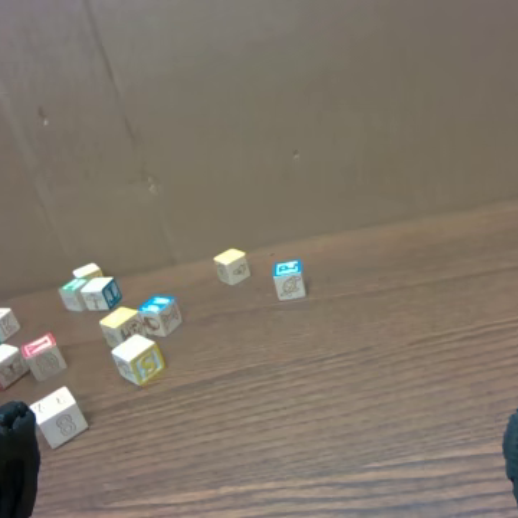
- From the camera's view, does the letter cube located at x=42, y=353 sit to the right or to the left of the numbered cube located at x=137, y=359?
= left
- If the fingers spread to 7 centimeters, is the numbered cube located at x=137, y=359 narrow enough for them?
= yes
